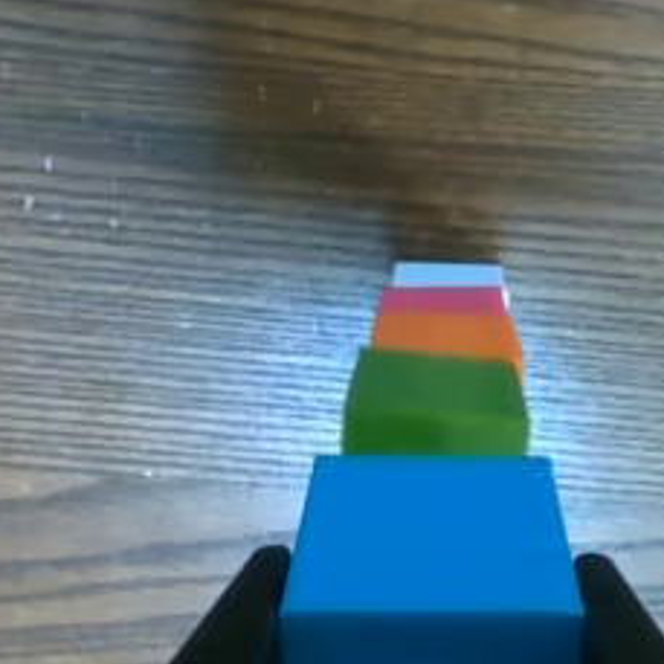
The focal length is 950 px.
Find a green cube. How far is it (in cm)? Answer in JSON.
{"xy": [433, 404], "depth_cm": 13.2}
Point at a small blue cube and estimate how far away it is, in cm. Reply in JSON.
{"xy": [433, 610], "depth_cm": 8.5}
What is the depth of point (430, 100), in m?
0.220
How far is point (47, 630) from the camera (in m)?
0.255
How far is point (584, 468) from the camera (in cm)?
24.2
